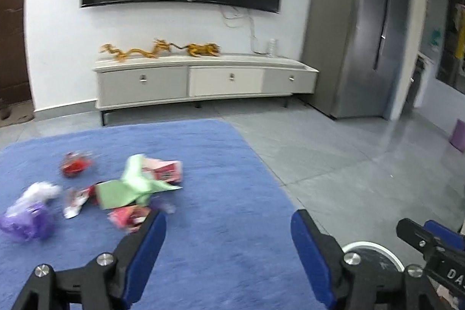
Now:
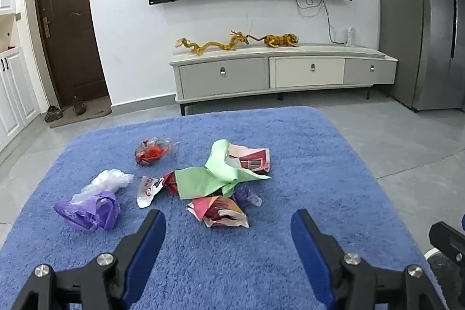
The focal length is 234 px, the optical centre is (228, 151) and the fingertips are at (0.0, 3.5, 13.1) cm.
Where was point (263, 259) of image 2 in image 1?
[179, 259]
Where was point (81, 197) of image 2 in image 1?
[16, 209]
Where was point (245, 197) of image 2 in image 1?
[160, 205]
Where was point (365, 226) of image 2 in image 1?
[269, 228]
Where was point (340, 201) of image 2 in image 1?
[245, 207]
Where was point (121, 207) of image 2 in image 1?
[53, 217]
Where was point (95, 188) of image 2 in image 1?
[27, 200]
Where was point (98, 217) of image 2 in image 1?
[33, 228]
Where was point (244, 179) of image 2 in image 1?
[157, 190]
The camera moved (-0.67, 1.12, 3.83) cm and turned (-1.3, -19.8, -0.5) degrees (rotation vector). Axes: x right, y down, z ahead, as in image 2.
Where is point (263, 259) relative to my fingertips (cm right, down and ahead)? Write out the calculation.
Same point in image 1: (179, 259)
Lens distortion: too large to triangulate
Estimated depth ≈ 21.5 cm
Right of the camera ≈ 3.5 cm
Down from the camera ≈ 10.9 cm
Offset = (right, down, depth) − fingertips = (3.5, 10.9, 21.5) − (0.0, 3.5, 13.1) = (3.5, 7.4, 8.4) cm
Is that point where the fingertips would close? no
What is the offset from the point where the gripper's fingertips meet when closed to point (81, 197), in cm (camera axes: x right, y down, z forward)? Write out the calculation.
Same point in image 1: (16, 209)
Lens distortion: too large to triangulate
Estimated depth ≈ 28.4 cm
Right of the camera ≈ -21.1 cm
Down from the camera ≈ 6.7 cm
Offset = (right, down, depth) − fingertips = (-21.1, 6.7, 28.4) − (0.0, 3.5, 13.1) = (-21.1, 3.2, 15.3) cm
Is that point where the fingertips would close? no
